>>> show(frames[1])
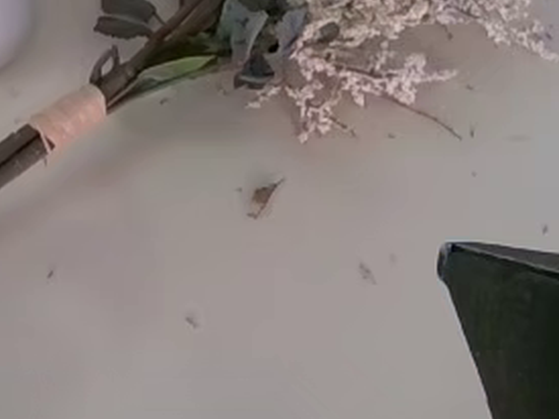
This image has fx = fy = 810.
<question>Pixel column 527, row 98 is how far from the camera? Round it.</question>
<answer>32 centimetres.</answer>
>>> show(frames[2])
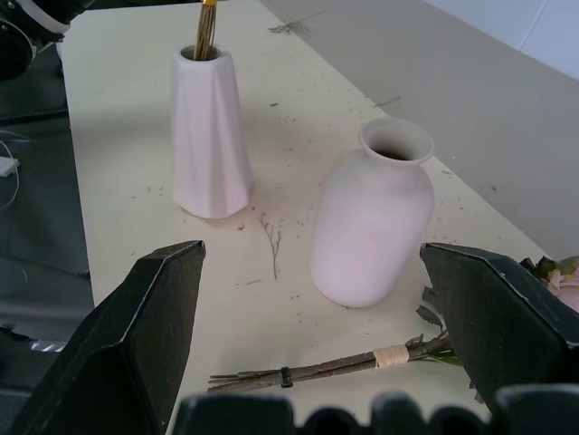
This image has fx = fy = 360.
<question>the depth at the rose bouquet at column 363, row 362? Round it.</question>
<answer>24 centimetres.</answer>
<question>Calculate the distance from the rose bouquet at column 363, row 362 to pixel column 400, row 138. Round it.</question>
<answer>15 centimetres.</answer>
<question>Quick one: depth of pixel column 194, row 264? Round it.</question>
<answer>9 centimetres.</answer>
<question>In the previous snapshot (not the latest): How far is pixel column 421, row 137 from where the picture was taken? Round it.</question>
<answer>29 centimetres.</answer>
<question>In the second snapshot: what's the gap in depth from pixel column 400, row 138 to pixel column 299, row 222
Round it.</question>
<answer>12 centimetres.</answer>
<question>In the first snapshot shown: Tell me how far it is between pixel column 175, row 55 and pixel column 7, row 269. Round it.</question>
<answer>8 centimetres.</answer>
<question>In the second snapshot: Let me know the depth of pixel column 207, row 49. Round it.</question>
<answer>26 centimetres.</answer>
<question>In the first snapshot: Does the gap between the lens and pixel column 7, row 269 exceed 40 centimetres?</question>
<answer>Nope.</answer>
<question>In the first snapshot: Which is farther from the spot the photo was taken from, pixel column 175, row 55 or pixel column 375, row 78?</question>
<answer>Pixel column 375, row 78.</answer>
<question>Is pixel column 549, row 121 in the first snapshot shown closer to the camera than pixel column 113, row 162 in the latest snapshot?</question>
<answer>Yep.</answer>
